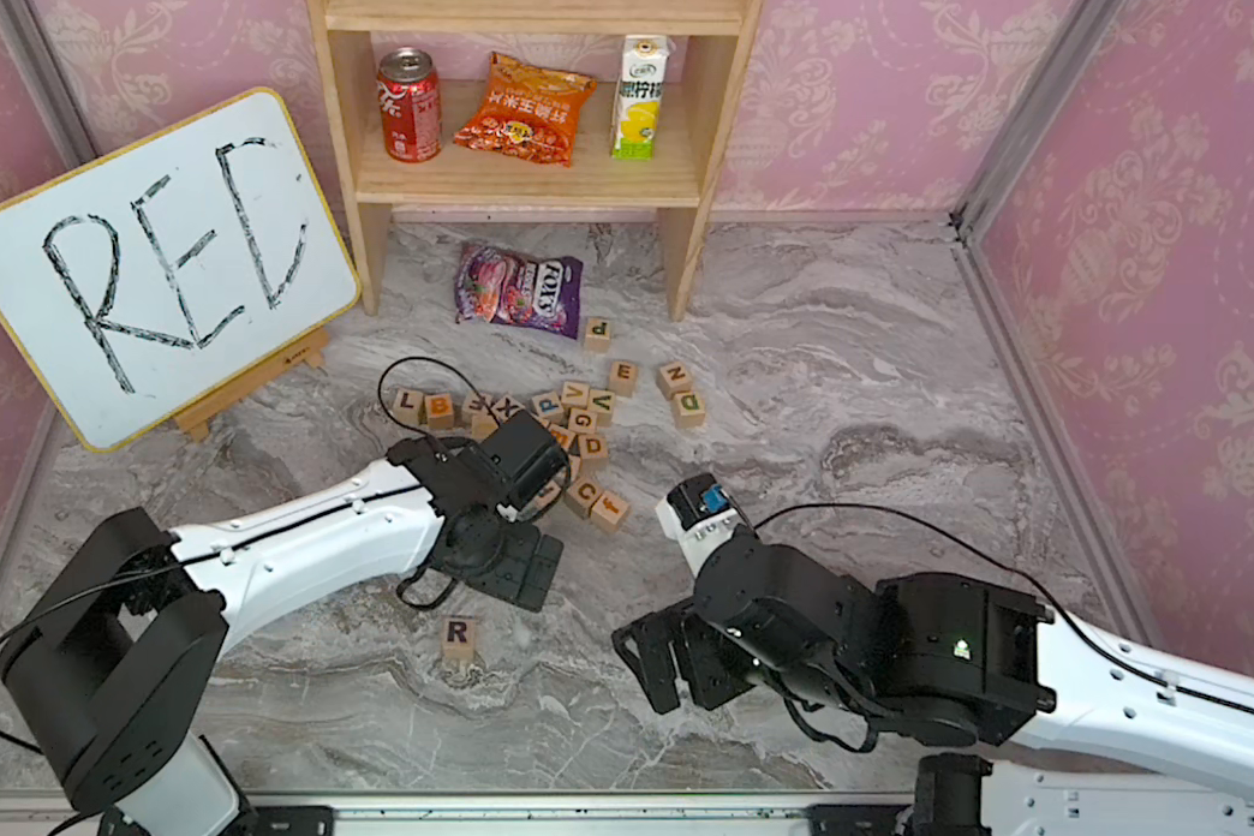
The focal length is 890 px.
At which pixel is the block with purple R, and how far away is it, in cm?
(460, 638), 84.4 cm
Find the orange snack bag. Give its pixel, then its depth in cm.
(533, 111), 98.7 cm
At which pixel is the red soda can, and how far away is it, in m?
(408, 90), 0.906 m
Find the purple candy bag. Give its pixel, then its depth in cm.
(493, 284), 111.1 cm
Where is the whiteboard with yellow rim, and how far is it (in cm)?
(150, 276), 91.6 cm
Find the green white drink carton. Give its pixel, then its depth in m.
(639, 95), 0.924 m
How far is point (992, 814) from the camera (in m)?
0.636
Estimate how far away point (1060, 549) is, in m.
0.926
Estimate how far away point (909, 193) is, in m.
1.249
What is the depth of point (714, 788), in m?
0.795
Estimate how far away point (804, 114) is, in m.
1.133
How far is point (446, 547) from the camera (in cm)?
62.2
